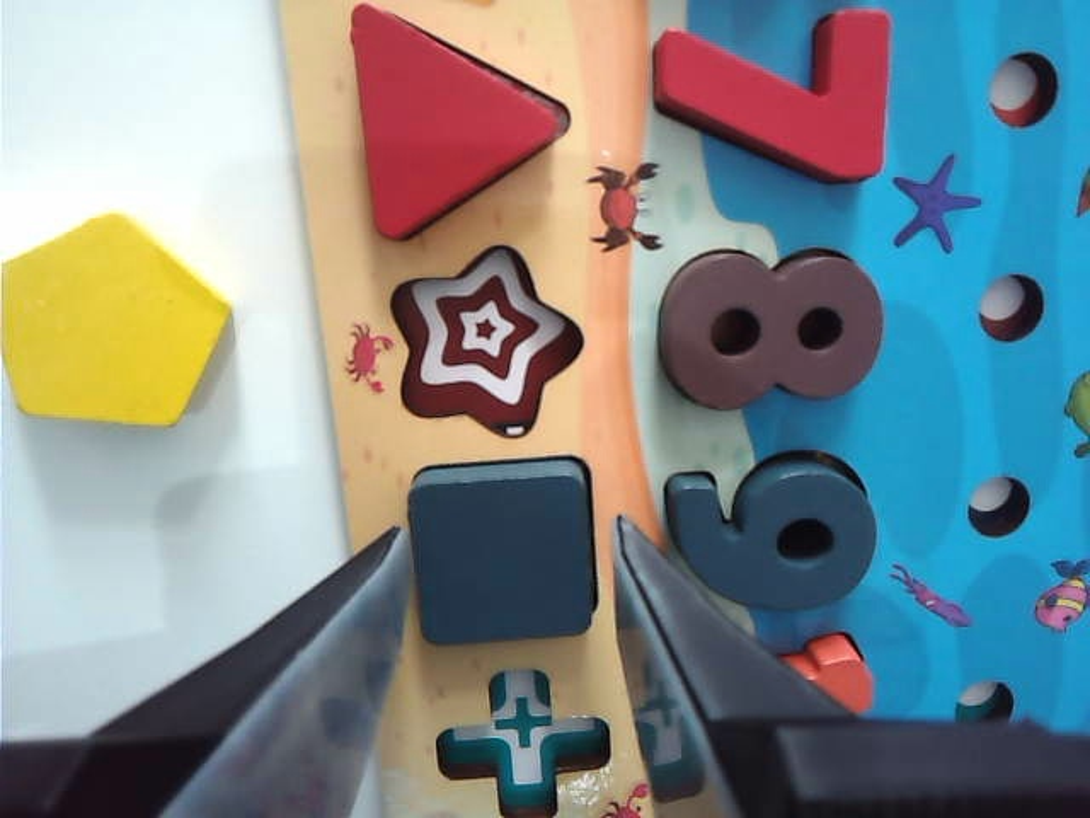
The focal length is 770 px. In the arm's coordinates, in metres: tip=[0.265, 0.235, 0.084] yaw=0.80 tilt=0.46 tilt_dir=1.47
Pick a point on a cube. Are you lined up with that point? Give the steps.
Cube: pixel (503, 549)
Spot straight below the gripper: (508, 544)
Error right in the picture ~ 0.000 m
Error up in the picture ~ -0.001 m
Picture right, in the arm's axes = (cos(yaw), sin(yaw)) = (cos(0.80), sin(0.80)) = (0.697, 0.717)
Picture up, in the arm's axes = (-sin(yaw), cos(yaw)) = (-0.717, 0.697)
Move = error right * picture right + error up * picture up = 0.000 * (0.697, 0.717) + (-0.001) * (-0.717, 0.697) = (0.001, -0.001) m
New position = tip + move = (0.265, 0.235) + (0.001, -0.001) = (0.266, 0.234) m
Distance to move = sqrt(0.001**2 + (-0.001)**2) = 0.001 m
Lined up (within 0.02 m)? 0.001 < 0.02, so yes
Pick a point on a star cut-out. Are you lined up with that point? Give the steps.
Star cut-out: pixel (486, 331)
Spot straight below the gripper: (508, 544)
Error right in the picture ~ -0.002 m
Error up in the picture ~ 0.036 m
Picture right, in the arm's axes = (cos(yaw), sin(yaw)) = (cos(0.80), sin(0.80)) = (0.697, 0.717)
Picture up, in the arm's axes = (-sin(yaw), cos(yaw)) = (-0.717, 0.697)
Move = error right * picture right + error up * picture up = -0.002 * (0.697, 0.717) + 0.036 * (-0.717, 0.697) = (-0.027, 0.024) m
New position = tip + move = (0.265, 0.235) + (-0.027, 0.024) = (0.238, 0.259) m
Distance to move = sqrt((-0.027)**2 + 0.024**2) = 0.036 m
Lined up (within 0.02 m)? 0.036 >= 0.02, so no
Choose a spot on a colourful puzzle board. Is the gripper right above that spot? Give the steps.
Colourful puzzle board: pixel (332, 207)
Spot straight below the gripper: (508, 544)
Error right in the picture ~ -0.030 m
Error up in the picture ~ 0.055 m
Picture right, in the arm's axes = (cos(yaw), sin(yaw)) = (cos(0.80), sin(0.80)) = (0.697, 0.717)
Picture up, in the arm's axes = (-sin(yaw), cos(yaw)) = (-0.717, 0.697)
Move = error right * picture right + error up * picture up = -0.030 * (0.697, 0.717) + 0.055 * (-0.717, 0.697) = (-0.060, 0.017) m
New position = tip + move = (0.265, 0.235) + (-0.060, 0.017) = (0.205, 0.252) m
Distance to move = sqrt((-0.060)**2 + 0.017**2) = 0.062 m
Lined up (within 0.02 m)? 0.062 >= 0.02, so no
